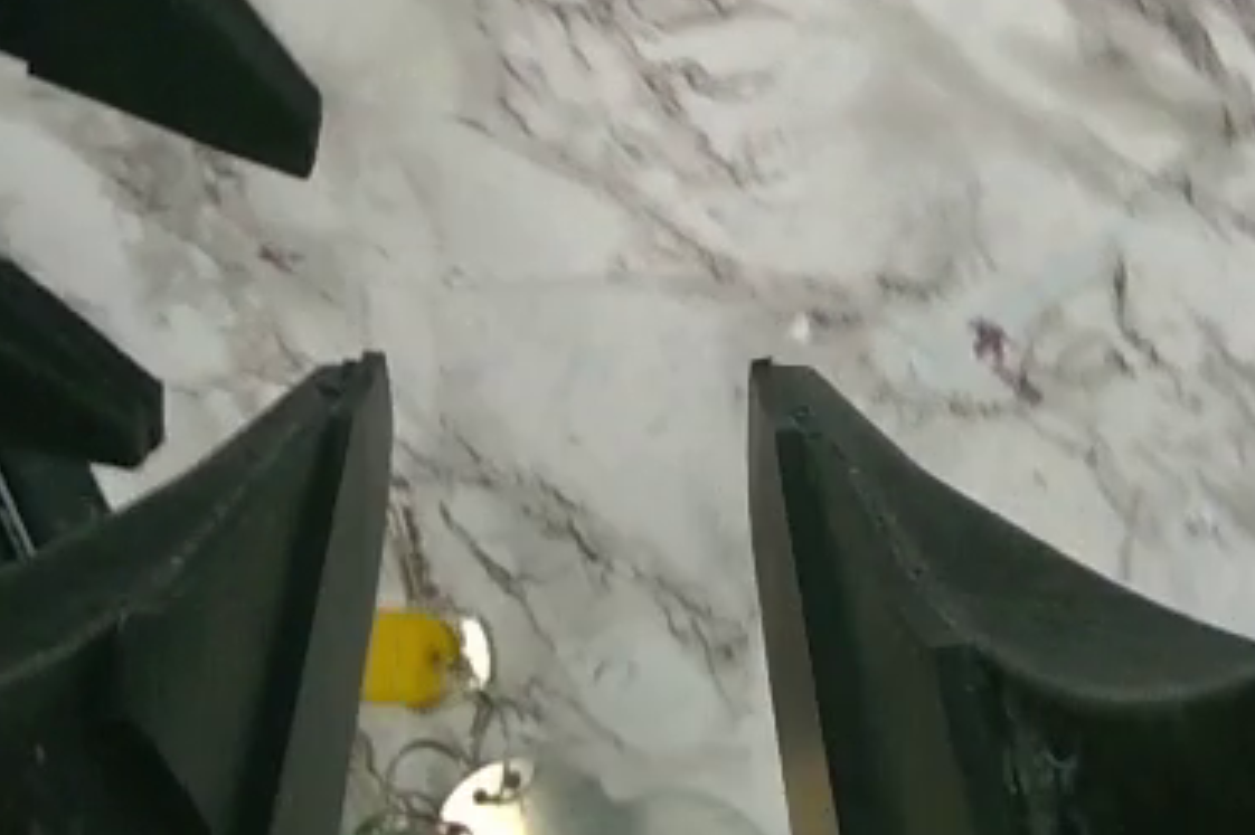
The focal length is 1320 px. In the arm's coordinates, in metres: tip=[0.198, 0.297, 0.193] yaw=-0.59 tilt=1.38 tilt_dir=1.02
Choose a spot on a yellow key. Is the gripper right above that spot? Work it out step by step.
Yellow key: pixel (417, 645)
Spot straight below the gripper: (776, 674)
Gap right in the picture ≈ -0.086 m
Gap up in the picture ≈ 0.010 m
Picture right, in the arm's axes = (cos(yaw), sin(yaw)) = (cos(-0.59), sin(-0.59)) = (0.831, -0.556)
Picture up, in the arm's axes = (-sin(yaw), cos(yaw)) = (0.556, 0.831)
Move = gap right × picture right + gap up × picture up = -0.086 × (0.831, -0.556) + 0.010 × (0.556, 0.831) = (-0.066, 0.056) m
Goal = tip + move = (0.198, 0.297) + (-0.066, 0.056) = (0.132, 0.353) m
Length of the move = √((-0.066)² + 0.056²) = 0.087 m
Lined up (within 0.02 m)? 0.087 ≥ 0.02, so no
